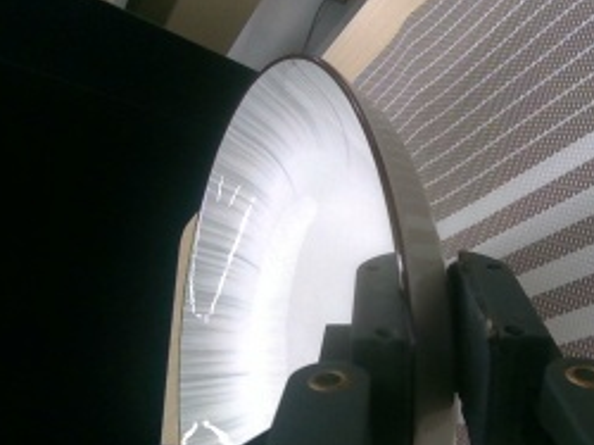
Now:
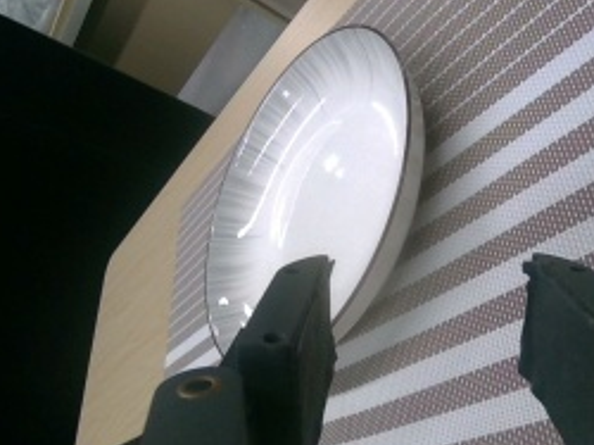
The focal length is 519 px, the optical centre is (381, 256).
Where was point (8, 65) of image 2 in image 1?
[66, 31]
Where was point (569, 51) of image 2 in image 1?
out of view
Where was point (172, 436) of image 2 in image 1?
on the gripper
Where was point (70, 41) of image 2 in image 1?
[122, 3]
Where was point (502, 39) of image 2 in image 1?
out of view
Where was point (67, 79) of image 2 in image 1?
[123, 43]
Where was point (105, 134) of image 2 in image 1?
[161, 97]
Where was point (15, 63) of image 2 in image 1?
[73, 28]
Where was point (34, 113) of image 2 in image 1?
[93, 78]
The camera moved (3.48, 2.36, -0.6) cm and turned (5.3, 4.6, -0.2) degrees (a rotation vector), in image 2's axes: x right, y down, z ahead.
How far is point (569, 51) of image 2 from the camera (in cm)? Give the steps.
Match in image 1: out of view, so can't triangulate
Depth ≈ 19.4 cm
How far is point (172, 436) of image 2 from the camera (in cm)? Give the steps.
Match in image 1: it moves with the camera, so can't triangulate
Depth ≈ 6.1 cm
